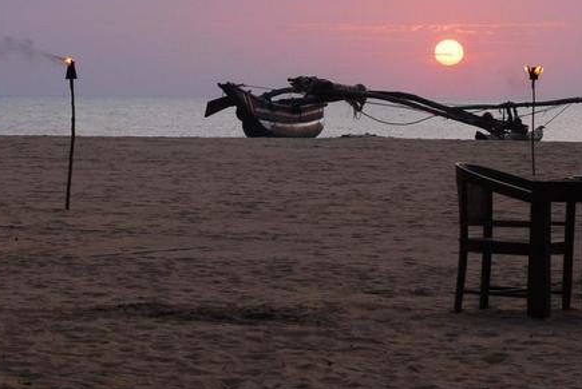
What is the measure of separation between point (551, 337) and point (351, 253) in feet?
14.5

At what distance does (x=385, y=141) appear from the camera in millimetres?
37231

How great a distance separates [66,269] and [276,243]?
2.77 m

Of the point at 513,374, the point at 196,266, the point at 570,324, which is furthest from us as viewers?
the point at 196,266

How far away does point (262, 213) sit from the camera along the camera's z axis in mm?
15659

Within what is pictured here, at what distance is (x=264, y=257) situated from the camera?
11.1 meters

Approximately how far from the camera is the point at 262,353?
658cm

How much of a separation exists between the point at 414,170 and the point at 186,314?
1622 centimetres

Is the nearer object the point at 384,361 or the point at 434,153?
the point at 384,361

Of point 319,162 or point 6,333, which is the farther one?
point 319,162

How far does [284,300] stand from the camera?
8.56 m

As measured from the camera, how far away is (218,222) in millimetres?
14350

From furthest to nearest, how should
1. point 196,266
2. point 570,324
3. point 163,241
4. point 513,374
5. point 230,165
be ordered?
point 230,165 → point 163,241 → point 196,266 → point 570,324 → point 513,374

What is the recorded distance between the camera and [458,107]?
45295mm

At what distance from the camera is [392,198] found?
18026 millimetres

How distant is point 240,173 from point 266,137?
72.0 ft

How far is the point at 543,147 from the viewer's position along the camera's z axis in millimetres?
34639

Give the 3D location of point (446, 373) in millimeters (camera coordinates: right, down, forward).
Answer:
(699, 809, 6140)

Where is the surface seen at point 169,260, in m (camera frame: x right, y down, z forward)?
(-0.98, 0.53, 10.75)

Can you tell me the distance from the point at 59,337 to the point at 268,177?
15.3 meters

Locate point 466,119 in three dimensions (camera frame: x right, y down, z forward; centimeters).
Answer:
(594, -255, 4577)

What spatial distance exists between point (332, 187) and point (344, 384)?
14117 mm
